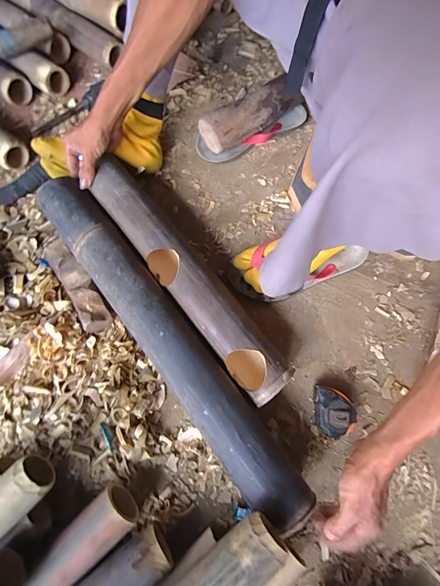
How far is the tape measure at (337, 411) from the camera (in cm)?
48.7
